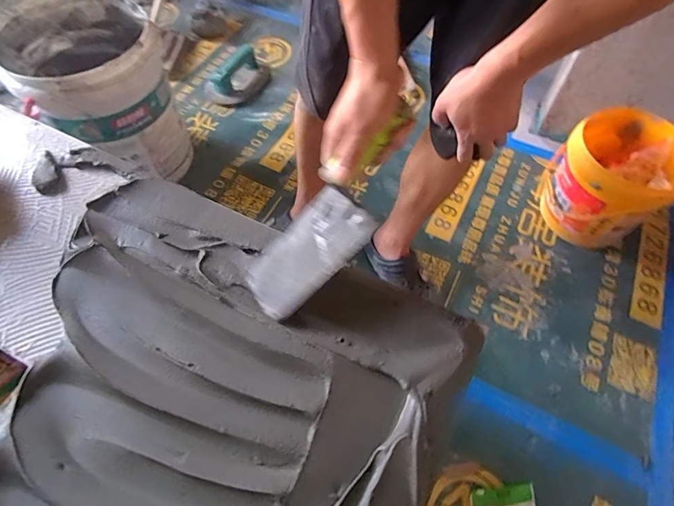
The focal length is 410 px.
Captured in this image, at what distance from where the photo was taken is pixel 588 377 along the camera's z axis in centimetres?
82.4

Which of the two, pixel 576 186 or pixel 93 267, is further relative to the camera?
pixel 576 186

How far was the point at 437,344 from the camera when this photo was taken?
0.494 meters

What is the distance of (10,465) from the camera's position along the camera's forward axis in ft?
1.402

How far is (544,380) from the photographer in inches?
32.51

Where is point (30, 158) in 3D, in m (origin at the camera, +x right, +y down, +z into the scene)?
(-0.497, -0.155, 0.663)

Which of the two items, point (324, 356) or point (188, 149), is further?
point (188, 149)

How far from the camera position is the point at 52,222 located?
0.602 m

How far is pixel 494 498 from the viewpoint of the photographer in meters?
0.713

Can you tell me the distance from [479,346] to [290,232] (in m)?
0.279

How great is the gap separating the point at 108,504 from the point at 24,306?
0.925ft

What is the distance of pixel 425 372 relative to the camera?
475mm

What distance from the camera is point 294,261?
516 mm

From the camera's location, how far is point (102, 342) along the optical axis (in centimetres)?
50.0

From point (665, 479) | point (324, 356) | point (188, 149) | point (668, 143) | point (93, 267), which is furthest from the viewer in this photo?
point (188, 149)

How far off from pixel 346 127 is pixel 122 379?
1.243ft

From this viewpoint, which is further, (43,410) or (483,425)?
(483,425)

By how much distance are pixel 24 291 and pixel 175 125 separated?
59.6 cm

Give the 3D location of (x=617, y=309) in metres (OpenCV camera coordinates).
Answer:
(0.623, 0.125, 0.894)

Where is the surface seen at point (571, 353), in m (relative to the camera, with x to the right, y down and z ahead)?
(0.494, 0.210, 0.851)

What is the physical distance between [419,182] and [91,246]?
20.63 inches

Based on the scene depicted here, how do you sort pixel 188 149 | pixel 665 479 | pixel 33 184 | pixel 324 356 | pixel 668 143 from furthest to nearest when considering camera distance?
pixel 188 149 > pixel 668 143 > pixel 665 479 > pixel 33 184 > pixel 324 356

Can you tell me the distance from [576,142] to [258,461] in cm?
88.0
